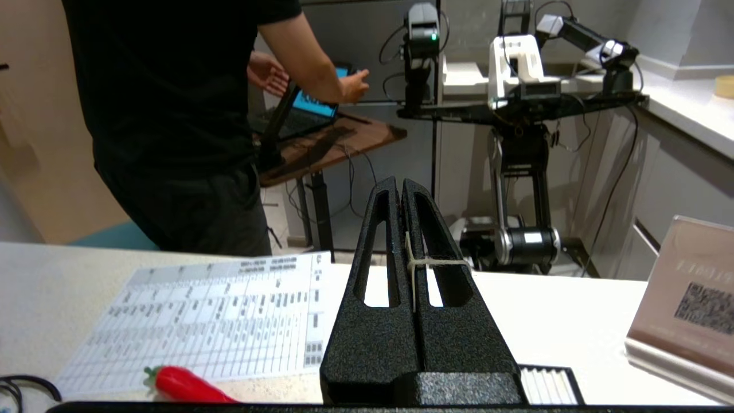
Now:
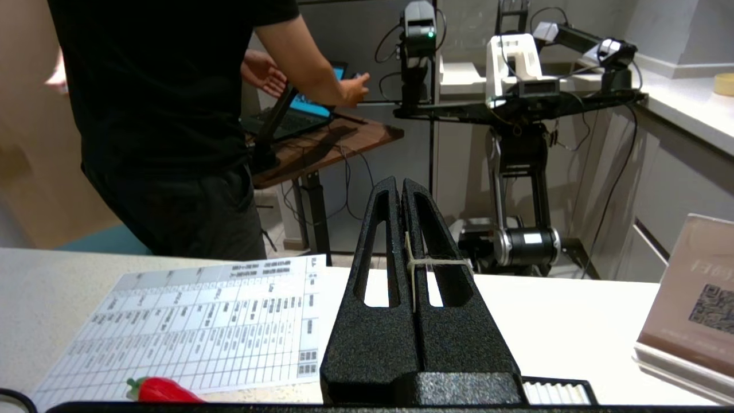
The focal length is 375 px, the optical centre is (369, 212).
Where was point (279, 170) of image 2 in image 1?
[283, 169]
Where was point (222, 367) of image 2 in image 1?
[232, 358]
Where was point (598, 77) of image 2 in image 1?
[600, 78]
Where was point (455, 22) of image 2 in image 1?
[459, 21]
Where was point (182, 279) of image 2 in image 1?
[192, 274]
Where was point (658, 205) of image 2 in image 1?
[658, 206]
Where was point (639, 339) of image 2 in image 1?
[628, 335]
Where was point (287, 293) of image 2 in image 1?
[293, 288]
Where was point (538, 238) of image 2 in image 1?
[538, 238]
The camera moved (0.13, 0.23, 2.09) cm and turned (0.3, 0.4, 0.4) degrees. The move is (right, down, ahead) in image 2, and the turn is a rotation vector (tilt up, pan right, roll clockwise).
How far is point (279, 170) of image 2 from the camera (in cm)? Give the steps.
In image 1: (283, 169)
Lens distortion: small
With the camera's turn undone = (283, 169) rotated by (-0.3, -0.4, -0.4) degrees = (280, 172)
Shift in y = 172 - 170 = 2 px, too small to triangulate
Estimated depth ~ 95.7 cm
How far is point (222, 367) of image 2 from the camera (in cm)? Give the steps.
In image 1: (232, 358)
Lens distortion: small
With the camera's turn undone = (232, 358) rotated by (-0.3, -0.4, -0.4) degrees = (230, 362)
Shift in x = 230 - 222 = 8 px, too small to triangulate
Estimated depth ~ 39.2 cm
